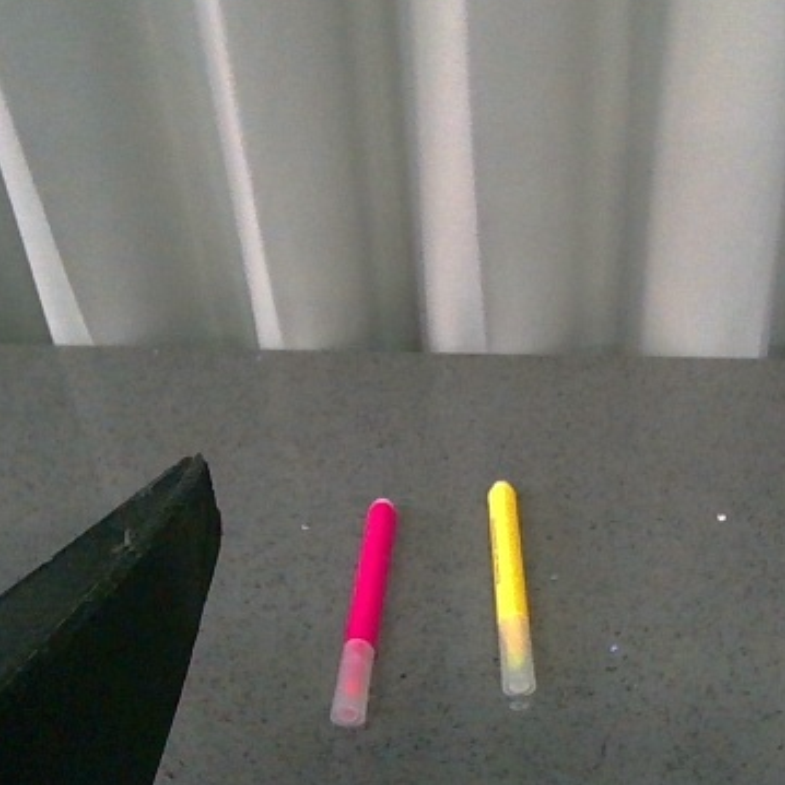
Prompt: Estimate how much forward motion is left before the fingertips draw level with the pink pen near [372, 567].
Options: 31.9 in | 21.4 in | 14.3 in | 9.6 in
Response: 9.6 in

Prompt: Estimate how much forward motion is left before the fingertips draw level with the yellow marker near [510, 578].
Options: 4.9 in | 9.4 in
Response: 9.4 in

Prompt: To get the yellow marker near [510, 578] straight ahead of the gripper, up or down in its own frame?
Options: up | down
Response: down

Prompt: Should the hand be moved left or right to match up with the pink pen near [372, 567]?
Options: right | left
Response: left

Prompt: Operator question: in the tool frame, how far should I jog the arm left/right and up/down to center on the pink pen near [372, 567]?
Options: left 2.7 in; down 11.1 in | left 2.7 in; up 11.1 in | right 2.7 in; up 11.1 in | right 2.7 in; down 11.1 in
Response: left 2.7 in; down 11.1 in

